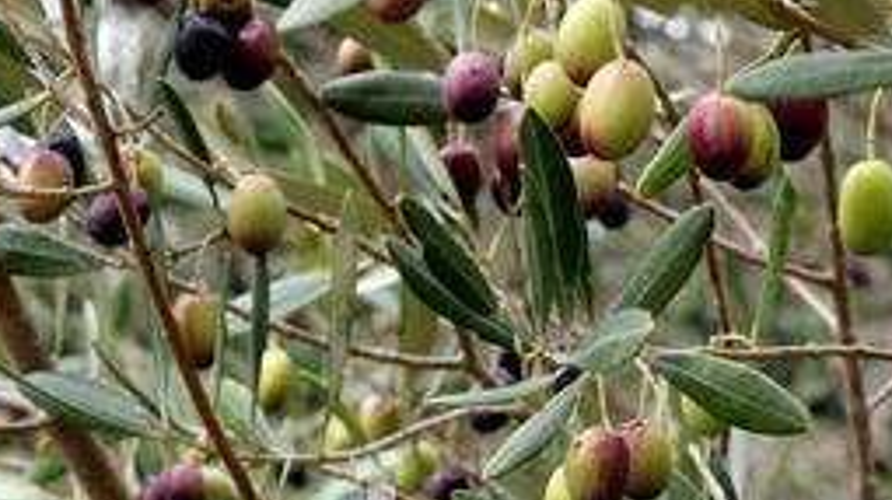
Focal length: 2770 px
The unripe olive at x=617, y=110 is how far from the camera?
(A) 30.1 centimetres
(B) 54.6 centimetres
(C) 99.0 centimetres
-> (B)
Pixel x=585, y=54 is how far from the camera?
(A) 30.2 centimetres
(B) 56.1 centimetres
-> (B)
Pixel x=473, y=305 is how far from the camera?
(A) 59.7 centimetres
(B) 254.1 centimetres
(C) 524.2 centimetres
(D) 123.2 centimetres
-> (A)
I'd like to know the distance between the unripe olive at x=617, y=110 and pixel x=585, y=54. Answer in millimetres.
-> 21 millimetres
